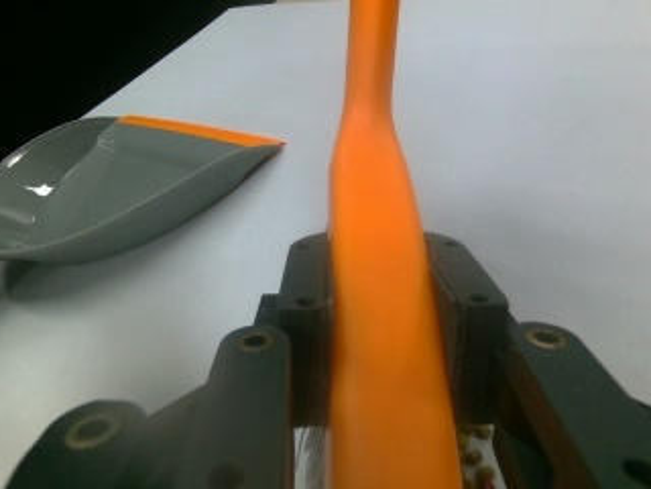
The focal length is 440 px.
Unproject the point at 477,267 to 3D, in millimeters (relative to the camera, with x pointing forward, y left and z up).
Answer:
(86, -30, -5)

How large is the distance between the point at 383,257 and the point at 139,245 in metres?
0.19

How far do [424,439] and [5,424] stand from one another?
0.19 m

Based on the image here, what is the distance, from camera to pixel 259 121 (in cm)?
29.8

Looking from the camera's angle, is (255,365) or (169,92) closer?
(255,365)

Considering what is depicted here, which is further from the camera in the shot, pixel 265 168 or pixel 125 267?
pixel 265 168

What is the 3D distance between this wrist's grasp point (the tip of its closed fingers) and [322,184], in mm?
124

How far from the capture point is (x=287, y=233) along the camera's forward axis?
0.21 meters

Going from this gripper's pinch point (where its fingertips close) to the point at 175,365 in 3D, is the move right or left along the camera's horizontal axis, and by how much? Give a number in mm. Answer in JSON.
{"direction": "left", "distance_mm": 70}

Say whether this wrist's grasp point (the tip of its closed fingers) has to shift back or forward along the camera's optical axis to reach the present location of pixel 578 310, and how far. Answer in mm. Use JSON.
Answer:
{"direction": "forward", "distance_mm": 30}

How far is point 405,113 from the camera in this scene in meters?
0.25

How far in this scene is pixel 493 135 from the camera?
21.4 centimetres

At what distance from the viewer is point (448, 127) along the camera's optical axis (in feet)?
0.76

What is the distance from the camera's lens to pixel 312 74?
32.3 centimetres

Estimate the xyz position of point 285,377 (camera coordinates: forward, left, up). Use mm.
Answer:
(62, 5, -19)

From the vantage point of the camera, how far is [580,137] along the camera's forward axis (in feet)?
0.64

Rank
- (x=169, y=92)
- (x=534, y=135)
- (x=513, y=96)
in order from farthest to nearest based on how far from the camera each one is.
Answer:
(x=169, y=92), (x=513, y=96), (x=534, y=135)

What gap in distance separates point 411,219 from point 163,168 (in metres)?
0.23

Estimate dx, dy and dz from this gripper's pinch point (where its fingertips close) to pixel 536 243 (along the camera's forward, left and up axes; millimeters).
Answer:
(52, -69, 7)

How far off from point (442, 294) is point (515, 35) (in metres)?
0.26

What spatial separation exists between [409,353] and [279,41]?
0.37 m

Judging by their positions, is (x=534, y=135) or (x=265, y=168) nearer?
(x=534, y=135)

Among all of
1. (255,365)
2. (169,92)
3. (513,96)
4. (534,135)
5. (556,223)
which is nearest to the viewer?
(255,365)

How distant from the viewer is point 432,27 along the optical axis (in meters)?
0.32

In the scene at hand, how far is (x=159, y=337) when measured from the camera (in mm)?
192

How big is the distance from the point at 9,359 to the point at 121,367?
69mm

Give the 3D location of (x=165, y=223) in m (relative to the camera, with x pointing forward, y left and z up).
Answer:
(0.232, 0.083, 0.011)
